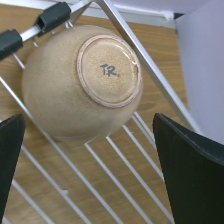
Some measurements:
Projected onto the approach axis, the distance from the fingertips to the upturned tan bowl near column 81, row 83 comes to 28 mm.
